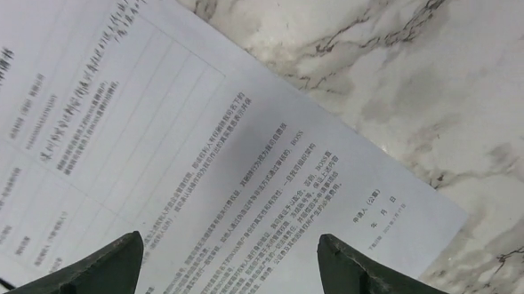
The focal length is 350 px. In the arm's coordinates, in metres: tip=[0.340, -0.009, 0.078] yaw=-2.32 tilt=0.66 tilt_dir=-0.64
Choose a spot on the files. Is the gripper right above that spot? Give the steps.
Files: pixel (247, 250)
Going straight down, the gripper lands at: (242, 208)
Error right in the picture ≈ 0.003 m
Error up in the picture ≈ -0.027 m
Picture right, in the arm's axes = (cos(yaw), sin(yaw)) = (cos(-2.32), sin(-2.32)) = (-0.681, -0.732)
Picture up, in the arm's axes = (-sin(yaw), cos(yaw)) = (0.732, -0.681)
Move = error right × picture right + error up × picture up = 0.003 × (-0.681, -0.732) + (-0.027) × (0.732, -0.681) = (-0.022, 0.016) m
Goal = tip + move = (0.340, -0.009) + (-0.022, 0.016) = (0.318, 0.007) m
Distance to move = √((-0.022)² + 0.016²) = 0.027 m
Lined up (within 0.02 m)? 0.027 ≥ 0.02, so no
